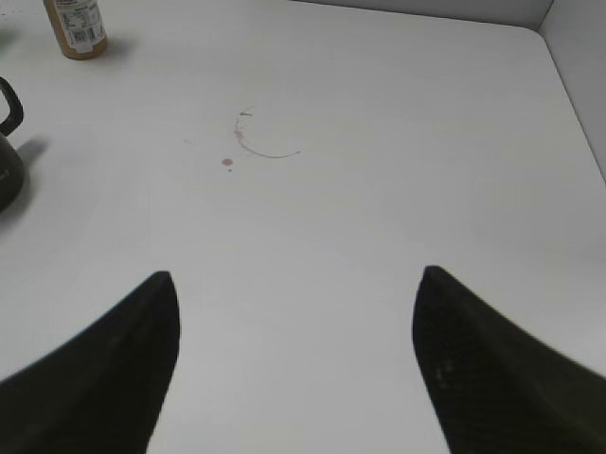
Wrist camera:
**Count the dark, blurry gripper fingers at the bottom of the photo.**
There are two gripper fingers at the bottom.

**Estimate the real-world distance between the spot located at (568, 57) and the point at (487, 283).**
Approximately 13.4 inches

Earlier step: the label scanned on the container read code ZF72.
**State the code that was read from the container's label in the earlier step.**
The code read from the label was ZF72.

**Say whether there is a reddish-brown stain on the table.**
Yes, there is.

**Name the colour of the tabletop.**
The tabletop is white.

